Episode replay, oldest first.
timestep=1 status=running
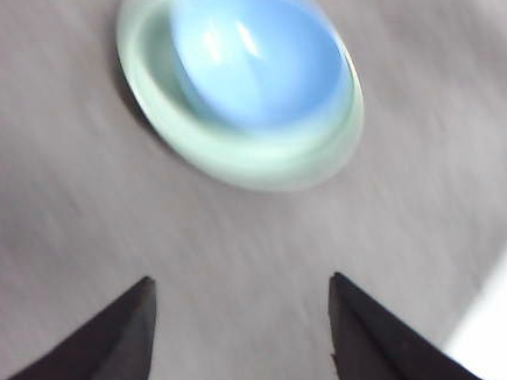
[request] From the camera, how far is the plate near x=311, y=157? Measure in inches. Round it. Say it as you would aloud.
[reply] seventeen inches
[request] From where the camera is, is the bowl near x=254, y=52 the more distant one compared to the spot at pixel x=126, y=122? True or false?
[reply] true
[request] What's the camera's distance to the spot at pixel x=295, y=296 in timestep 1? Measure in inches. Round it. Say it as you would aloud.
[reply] fifteen inches
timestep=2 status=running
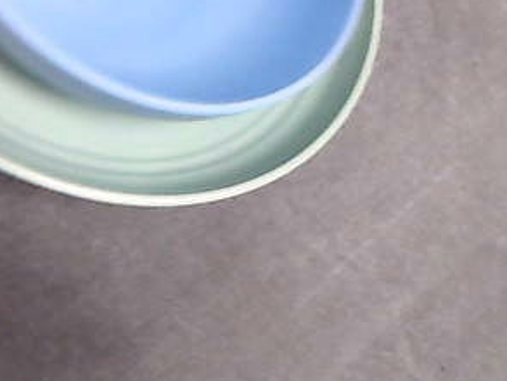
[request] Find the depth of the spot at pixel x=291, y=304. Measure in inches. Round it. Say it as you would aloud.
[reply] thirteen inches
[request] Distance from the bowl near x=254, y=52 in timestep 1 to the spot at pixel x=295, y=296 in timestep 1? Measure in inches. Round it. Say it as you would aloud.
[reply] eight inches
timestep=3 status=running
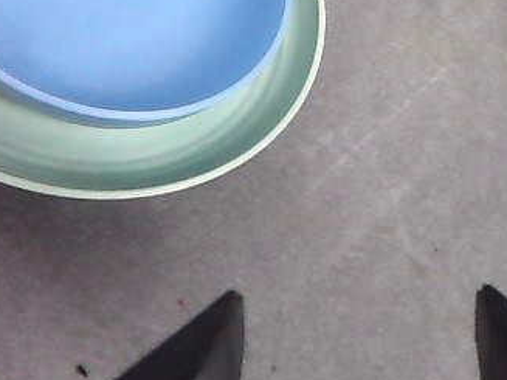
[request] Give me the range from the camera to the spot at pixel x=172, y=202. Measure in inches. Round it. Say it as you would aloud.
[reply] twelve inches
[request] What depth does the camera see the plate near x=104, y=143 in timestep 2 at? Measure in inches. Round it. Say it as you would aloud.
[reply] twelve inches
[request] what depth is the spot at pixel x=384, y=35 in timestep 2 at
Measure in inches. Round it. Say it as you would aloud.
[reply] sixteen inches
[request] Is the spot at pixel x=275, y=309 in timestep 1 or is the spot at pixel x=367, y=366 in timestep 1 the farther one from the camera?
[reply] the spot at pixel x=275, y=309 in timestep 1
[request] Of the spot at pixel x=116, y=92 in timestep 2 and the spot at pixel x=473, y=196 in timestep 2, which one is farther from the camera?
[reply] the spot at pixel x=473, y=196 in timestep 2
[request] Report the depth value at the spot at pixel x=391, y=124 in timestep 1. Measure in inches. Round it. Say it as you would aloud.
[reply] nineteen inches
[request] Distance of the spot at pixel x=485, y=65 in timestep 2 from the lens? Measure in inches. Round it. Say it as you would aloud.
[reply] seventeen inches
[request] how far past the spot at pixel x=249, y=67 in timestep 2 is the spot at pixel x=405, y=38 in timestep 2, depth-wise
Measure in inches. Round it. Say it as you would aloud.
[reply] three inches
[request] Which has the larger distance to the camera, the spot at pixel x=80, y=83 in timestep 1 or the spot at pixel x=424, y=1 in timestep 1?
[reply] the spot at pixel x=424, y=1 in timestep 1
